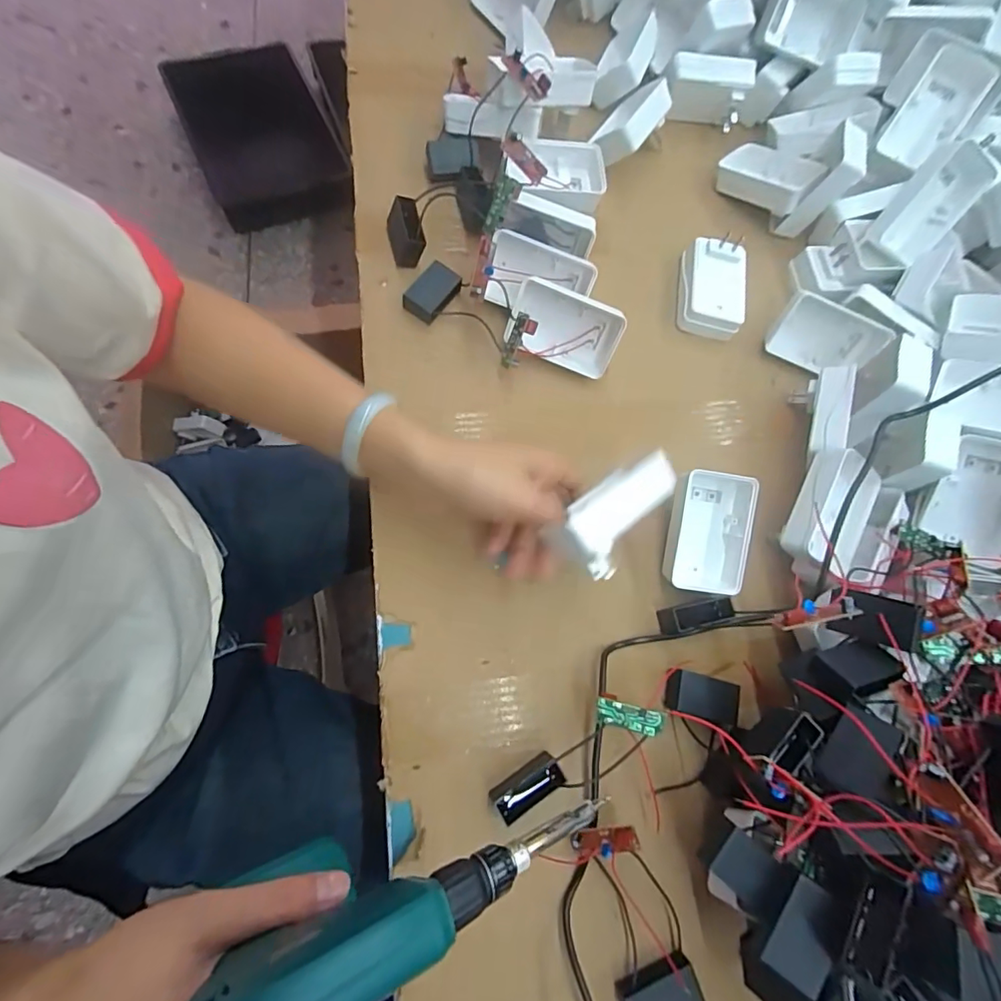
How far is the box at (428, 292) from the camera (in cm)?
42.7
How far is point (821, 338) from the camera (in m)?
0.451
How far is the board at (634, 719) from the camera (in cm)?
32.6
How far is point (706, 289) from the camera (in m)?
0.447
